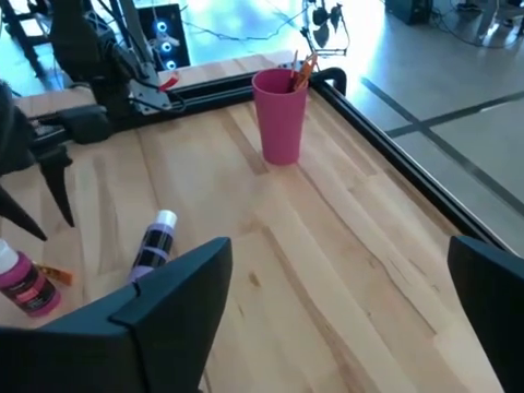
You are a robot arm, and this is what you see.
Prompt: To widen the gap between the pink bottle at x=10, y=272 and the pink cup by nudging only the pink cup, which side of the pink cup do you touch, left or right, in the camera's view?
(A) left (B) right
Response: (A) left

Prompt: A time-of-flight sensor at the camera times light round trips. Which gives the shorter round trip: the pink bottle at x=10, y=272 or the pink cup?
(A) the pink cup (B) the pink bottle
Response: (B) the pink bottle

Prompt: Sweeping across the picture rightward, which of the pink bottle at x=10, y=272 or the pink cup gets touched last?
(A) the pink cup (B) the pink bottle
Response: (A) the pink cup

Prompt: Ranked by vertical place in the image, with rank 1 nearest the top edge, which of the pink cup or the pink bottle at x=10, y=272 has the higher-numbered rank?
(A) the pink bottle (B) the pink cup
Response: (A) the pink bottle

